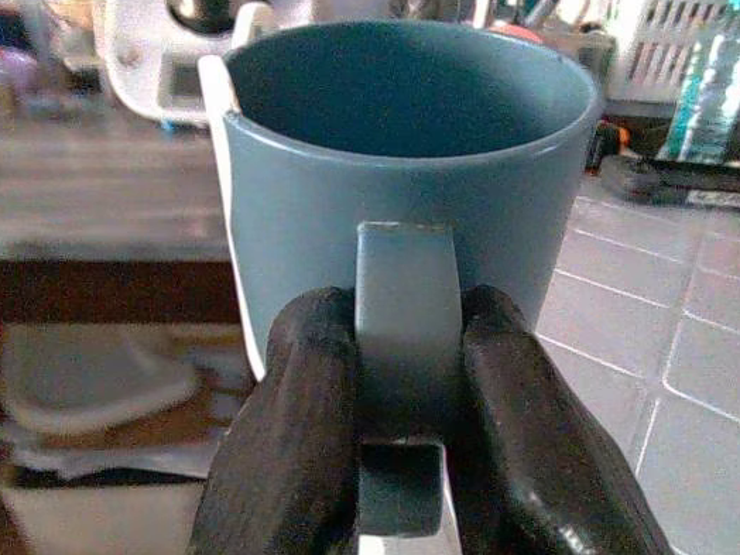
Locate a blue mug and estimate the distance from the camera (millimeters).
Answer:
[410, 181], 85 millimeters

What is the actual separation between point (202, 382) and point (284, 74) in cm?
86.7

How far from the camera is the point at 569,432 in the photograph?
63 millimetres

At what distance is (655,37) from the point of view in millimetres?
707

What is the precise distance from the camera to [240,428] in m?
0.064

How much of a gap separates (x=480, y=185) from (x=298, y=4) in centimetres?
80.1

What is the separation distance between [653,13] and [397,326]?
775 millimetres

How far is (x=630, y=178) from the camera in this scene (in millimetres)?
582

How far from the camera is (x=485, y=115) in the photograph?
0.501 ft

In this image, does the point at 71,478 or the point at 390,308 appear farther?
the point at 71,478

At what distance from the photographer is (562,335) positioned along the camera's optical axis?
34.2 centimetres

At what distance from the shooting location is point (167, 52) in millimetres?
757

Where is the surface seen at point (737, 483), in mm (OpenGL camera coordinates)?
(156, -87, -244)

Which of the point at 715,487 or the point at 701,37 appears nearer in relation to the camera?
the point at 715,487

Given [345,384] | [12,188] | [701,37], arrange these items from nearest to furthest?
[345,384], [12,188], [701,37]

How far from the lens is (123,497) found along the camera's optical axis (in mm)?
858

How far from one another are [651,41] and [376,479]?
78.2cm

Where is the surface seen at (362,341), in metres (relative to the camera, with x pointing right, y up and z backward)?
(-0.001, -0.009, -0.078)
